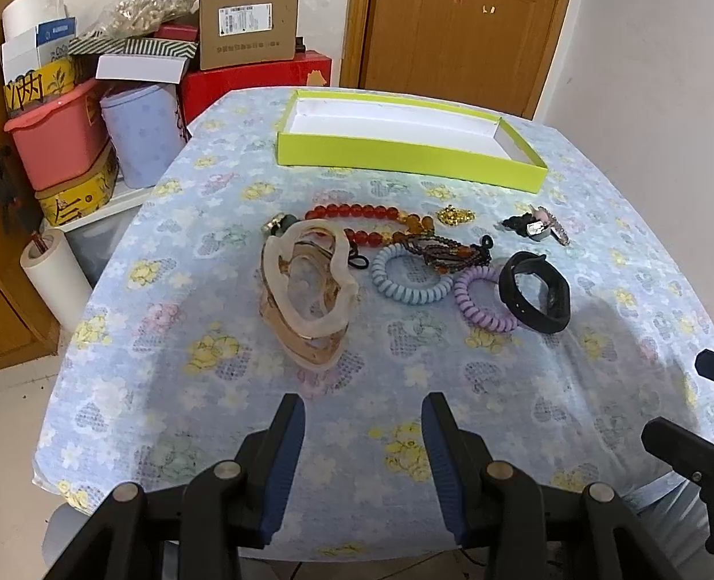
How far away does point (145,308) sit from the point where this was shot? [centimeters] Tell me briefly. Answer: Close to 19.1 centimeters.
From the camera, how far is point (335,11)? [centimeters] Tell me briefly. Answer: It's roughly 81.1 centimeters from the lens.
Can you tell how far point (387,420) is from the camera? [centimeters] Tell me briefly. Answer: About 16.2 centimeters from the camera.
